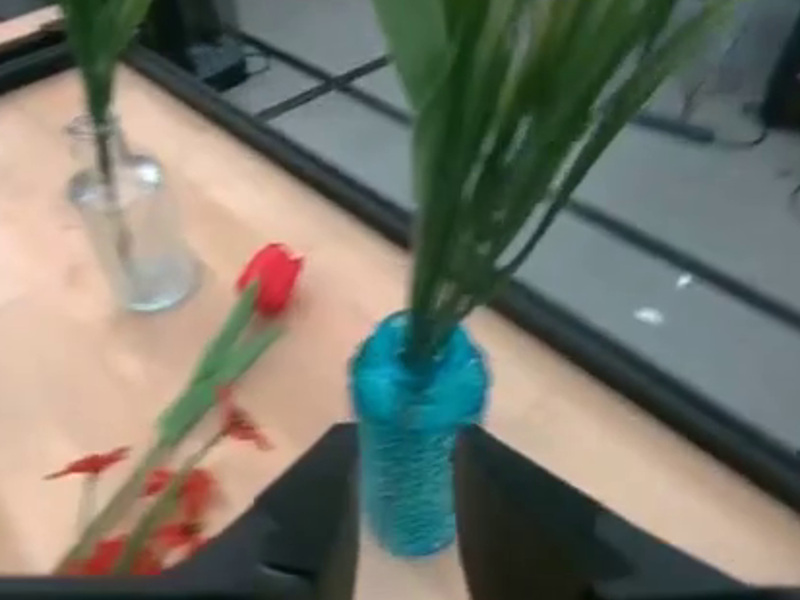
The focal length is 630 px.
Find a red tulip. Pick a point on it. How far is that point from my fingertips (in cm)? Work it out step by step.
Where the fingertips would meet: pixel (410, 445), depth ≈ 10.9 cm
Red tulip: pixel (276, 266), depth ≈ 40.4 cm
Ahead = object depth − fingertip depth = 40.4 − 10.9 = 29.5 cm
Right of the fingertips ≈ -5.8 cm
Down from the fingertips ≈ -6.5 cm
Distance = √(ahead² + right² + down²) = √(29.5² + (-5.8)² + (-6.5)²) = 30.8 cm
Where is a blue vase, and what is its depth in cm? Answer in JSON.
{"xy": [413, 405], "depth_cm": 22.2}
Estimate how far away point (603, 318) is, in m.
1.52
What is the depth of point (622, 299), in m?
1.55
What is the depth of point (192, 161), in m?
0.55
